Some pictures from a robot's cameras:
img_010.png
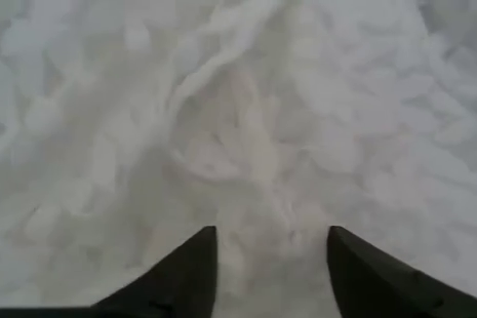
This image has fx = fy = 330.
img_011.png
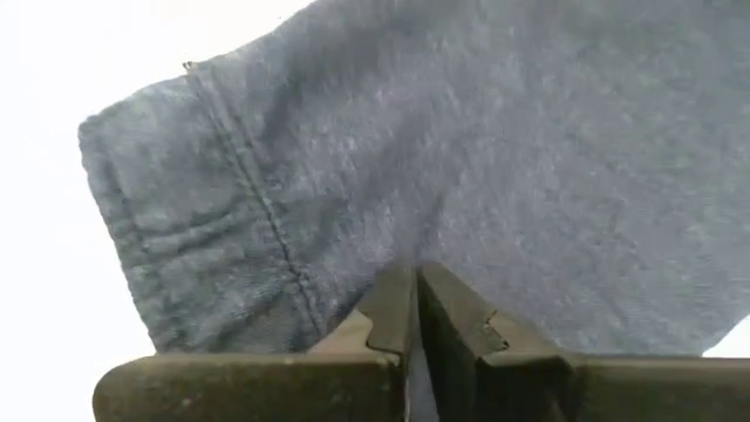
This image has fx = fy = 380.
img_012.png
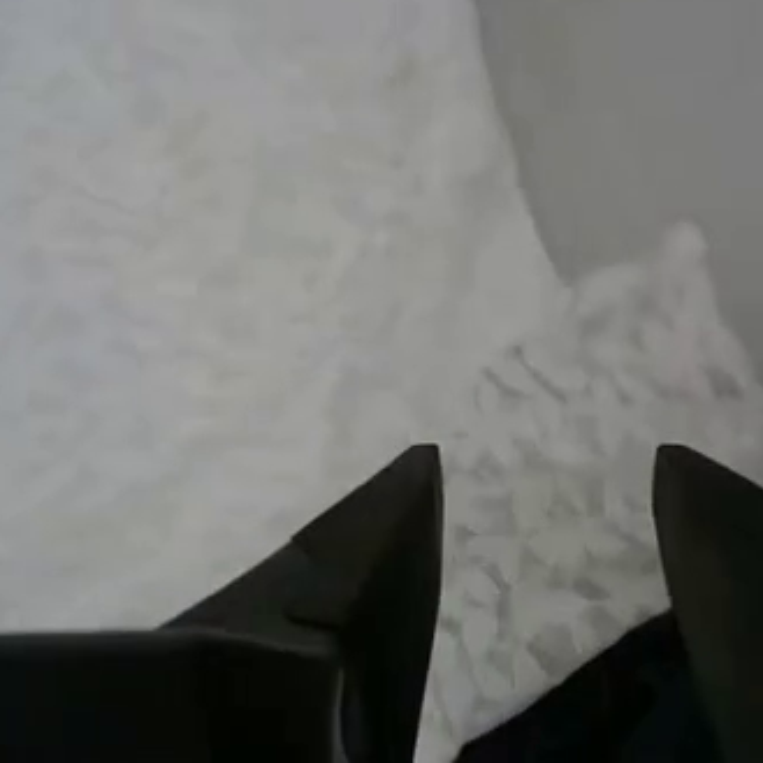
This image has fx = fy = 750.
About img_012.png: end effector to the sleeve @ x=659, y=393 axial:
19.3 centimeters
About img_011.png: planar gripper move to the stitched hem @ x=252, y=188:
left: 4.4 centimeters; up: 2.5 centimeters
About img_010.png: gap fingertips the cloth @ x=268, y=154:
4.1 centimeters
